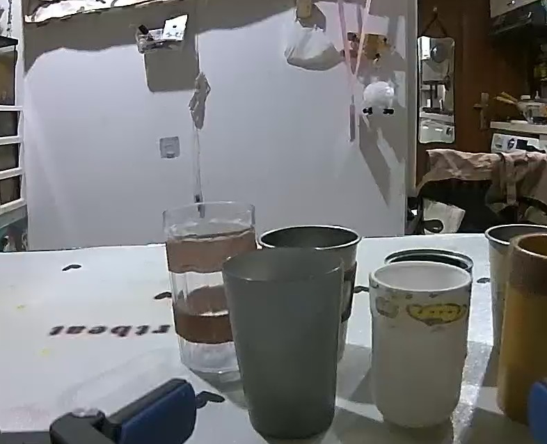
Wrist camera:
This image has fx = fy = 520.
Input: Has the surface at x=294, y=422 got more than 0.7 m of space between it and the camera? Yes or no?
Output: no
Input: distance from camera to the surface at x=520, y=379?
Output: The depth of the surface at x=520, y=379 is 0.300 m.
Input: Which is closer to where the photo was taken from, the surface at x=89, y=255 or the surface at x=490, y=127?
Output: Looking at the surface at x=89, y=255 and the surface at x=490, y=127, what sits nearer the lens is the surface at x=89, y=255.
